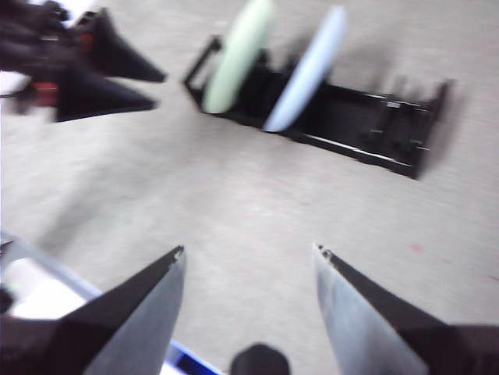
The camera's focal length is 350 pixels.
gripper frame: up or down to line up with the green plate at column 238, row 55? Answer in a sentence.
To aim directly at the green plate at column 238, row 55, the end effector must shift, in its own frame, up.
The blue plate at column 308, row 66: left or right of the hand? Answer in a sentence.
With the gripper as reference, the blue plate at column 308, row 66 sits to the right.
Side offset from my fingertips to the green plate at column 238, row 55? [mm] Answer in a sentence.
In the left-right direction, the green plate at column 238, row 55 is displaced from the claw by 22 mm left.
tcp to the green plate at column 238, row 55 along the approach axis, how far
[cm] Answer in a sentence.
For the fingertips to be even with the green plate at column 238, row 55, the arm must advance 38.7 cm.
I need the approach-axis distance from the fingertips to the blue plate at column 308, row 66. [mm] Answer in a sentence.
The approach-axis offset between the TCP and the blue plate at column 308, row 66 is 329 mm.
